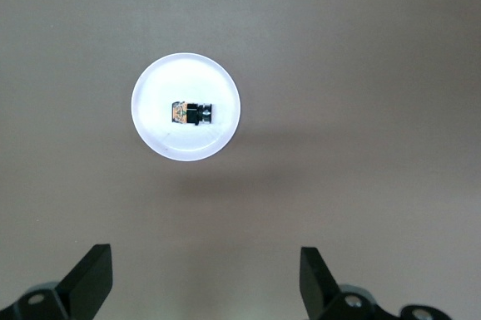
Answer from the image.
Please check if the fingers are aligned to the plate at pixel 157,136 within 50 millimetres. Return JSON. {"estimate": false}
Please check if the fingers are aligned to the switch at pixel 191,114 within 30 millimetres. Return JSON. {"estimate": false}
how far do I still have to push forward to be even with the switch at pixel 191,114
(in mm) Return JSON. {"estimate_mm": 396}
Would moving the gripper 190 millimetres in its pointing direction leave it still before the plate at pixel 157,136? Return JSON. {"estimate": true}
